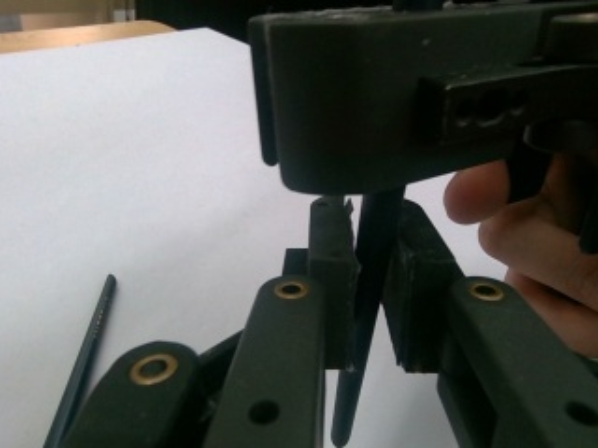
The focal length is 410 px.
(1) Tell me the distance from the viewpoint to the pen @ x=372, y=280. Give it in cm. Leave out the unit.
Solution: 8.9
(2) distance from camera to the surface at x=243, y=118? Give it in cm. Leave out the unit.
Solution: 37.7
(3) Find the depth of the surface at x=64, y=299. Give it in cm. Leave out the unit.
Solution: 19.3
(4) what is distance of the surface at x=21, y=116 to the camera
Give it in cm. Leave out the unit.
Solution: 30.3
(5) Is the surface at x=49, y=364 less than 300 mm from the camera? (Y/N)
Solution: Y
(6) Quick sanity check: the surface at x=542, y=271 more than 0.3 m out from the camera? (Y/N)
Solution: N
